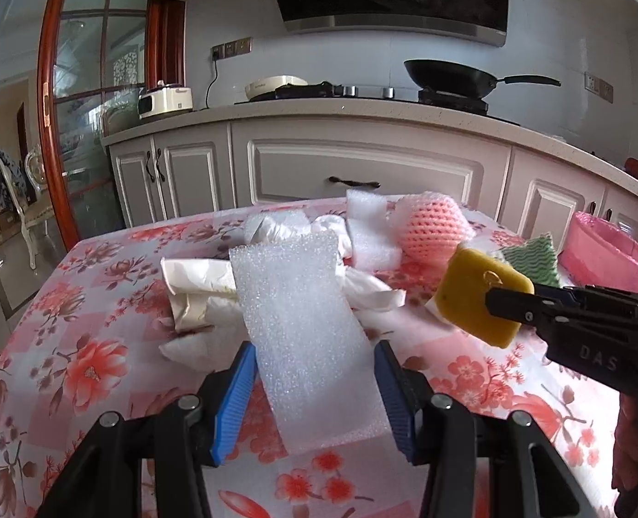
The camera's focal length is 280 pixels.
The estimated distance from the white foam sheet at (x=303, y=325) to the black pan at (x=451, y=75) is 0.821 m.
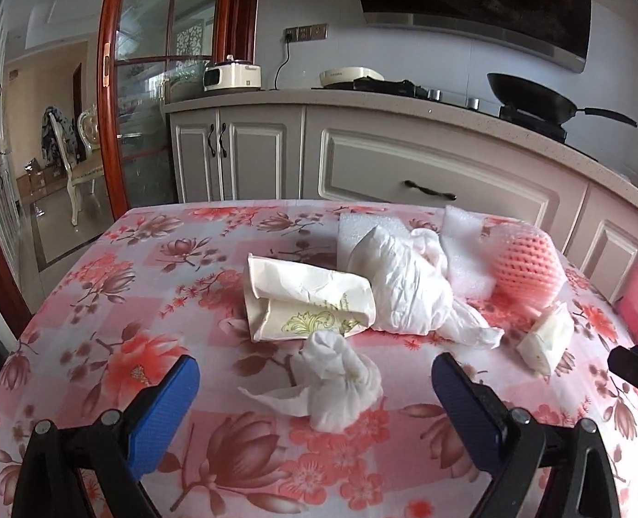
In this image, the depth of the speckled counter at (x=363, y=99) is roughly 0.586 m.
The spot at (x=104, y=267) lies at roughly 0.275 m from the camera.
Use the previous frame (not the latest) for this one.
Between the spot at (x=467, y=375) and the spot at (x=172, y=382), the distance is 0.225 m.
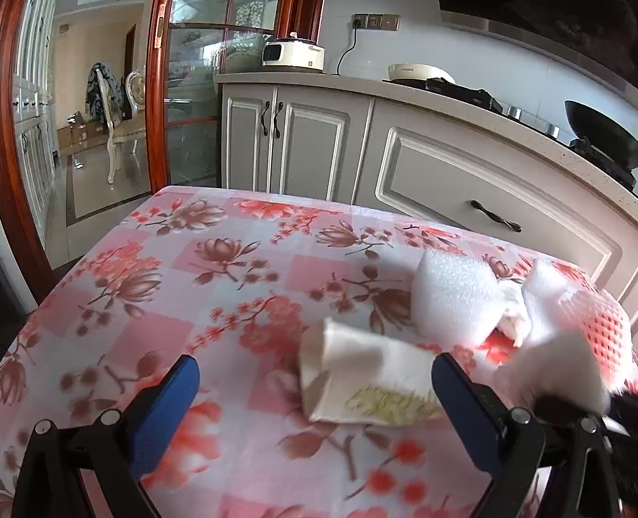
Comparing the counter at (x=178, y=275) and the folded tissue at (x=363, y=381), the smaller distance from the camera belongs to the folded tissue.
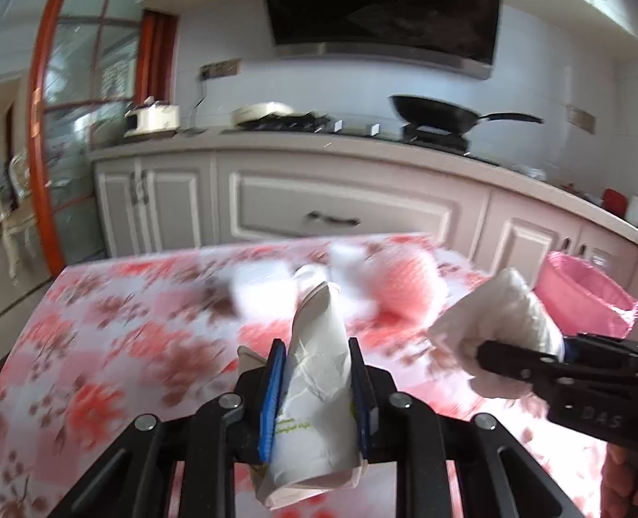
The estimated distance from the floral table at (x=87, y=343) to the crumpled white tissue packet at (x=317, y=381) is 0.315 m.
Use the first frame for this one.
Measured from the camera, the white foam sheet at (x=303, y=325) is 0.123 m away.
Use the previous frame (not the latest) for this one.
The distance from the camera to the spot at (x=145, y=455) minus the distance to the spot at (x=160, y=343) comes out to -0.118 m.
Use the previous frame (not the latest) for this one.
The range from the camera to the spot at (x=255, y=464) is 0.121 m.
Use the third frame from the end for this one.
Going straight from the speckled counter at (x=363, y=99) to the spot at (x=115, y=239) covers 0.582 m.
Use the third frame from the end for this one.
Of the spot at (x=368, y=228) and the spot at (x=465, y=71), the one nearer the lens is the spot at (x=368, y=228).
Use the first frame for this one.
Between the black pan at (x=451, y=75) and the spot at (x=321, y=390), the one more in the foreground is the spot at (x=321, y=390).
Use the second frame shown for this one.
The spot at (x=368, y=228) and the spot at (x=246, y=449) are 0.213 m apart.
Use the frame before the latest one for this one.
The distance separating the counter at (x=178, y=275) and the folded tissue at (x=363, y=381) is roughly 0.188 m.
